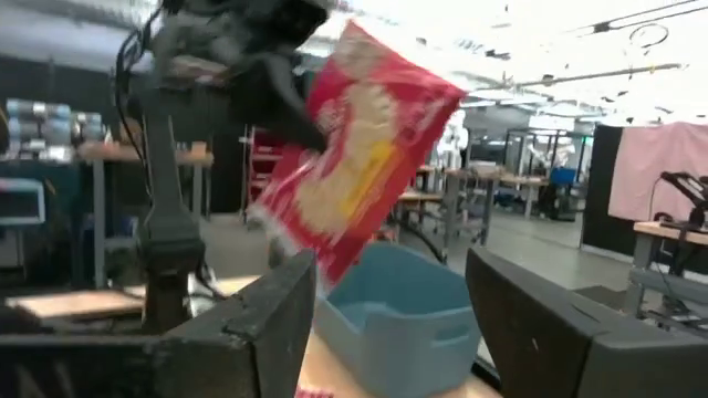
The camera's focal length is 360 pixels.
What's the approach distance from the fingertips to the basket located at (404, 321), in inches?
8.1 inches

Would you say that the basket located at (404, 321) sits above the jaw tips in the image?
No

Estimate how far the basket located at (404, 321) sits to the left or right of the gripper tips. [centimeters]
Right by 4.0 centimeters

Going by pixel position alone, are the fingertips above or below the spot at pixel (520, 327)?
Above

